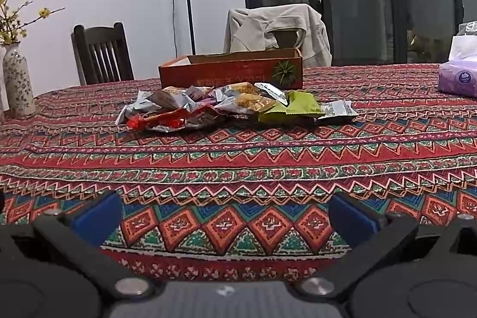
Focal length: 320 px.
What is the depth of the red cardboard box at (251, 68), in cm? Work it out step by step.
Actual size ≈ 32.3 cm
Opposite edges: (159, 68), (302, 68)
Size in pixels = 302 - 159 = 143 px
Distance from the camera = focal length · actual size / size in pixels = 320 · 32.3 / 143 = 72.3 cm
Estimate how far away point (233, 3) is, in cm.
209.8
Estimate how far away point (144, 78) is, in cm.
172.7
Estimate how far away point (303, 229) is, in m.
0.222
